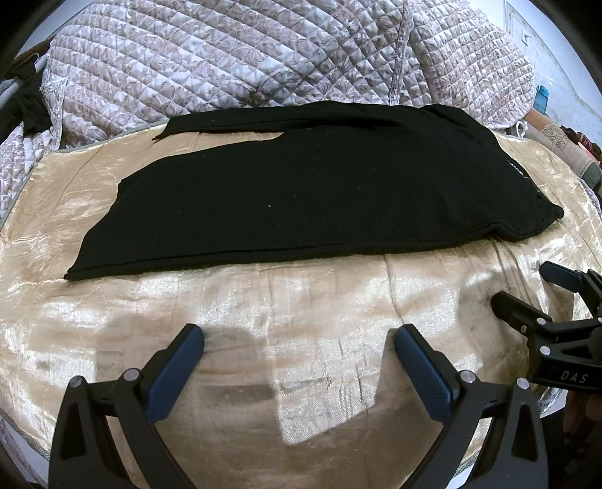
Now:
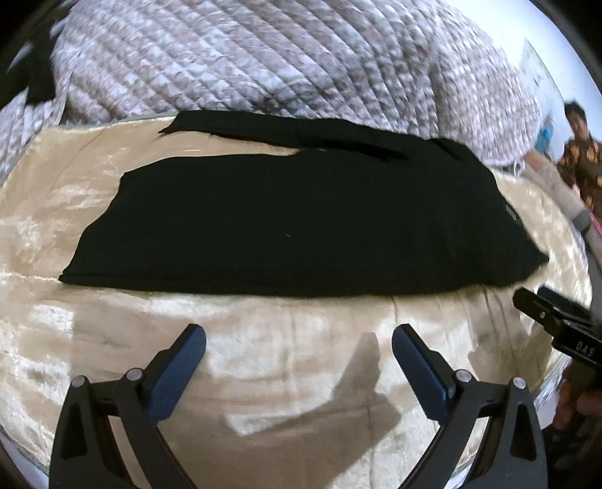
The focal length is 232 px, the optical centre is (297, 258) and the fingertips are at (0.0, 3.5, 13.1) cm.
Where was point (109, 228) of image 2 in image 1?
[109, 228]
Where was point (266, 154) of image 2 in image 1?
[253, 140]
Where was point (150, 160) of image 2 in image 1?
[144, 164]
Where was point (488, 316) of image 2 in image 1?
[501, 272]
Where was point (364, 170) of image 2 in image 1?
[352, 140]
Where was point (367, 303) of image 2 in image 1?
[354, 261]
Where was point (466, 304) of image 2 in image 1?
[473, 259]
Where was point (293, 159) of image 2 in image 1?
[280, 141]
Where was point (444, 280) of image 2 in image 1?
[444, 234]
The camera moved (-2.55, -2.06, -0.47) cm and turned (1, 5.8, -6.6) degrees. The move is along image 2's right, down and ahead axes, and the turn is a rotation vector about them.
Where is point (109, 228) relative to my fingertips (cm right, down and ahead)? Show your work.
Same point in image 1: (109, 228)
Lens distortion: too large to triangulate
Estimated depth ≈ 13.6 cm
Right of the camera ≈ -14.7 cm
Down from the camera ≈ -2.3 cm
From the fingertips = (right, down, depth) - fingertips = (-14.7, -2.3, 13.6) - (0.0, 3.5, 13.1) = (-14.7, -5.8, 0.5) cm
Would the fingertips close on that exact spot? no
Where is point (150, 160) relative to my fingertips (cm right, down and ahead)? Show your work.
Same point in image 1: (144, 164)
Lens distortion: too large to triangulate
Estimated depth ≈ 21.7 cm
Right of the camera ≈ -17.5 cm
Down from the camera ≈ -11.7 cm
From the fingertips = (right, down, depth) - fingertips = (-17.5, -11.7, 21.7) - (0.0, 3.5, 13.1) = (-17.5, -15.2, 8.6) cm
Would the fingertips close on that exact spot? no
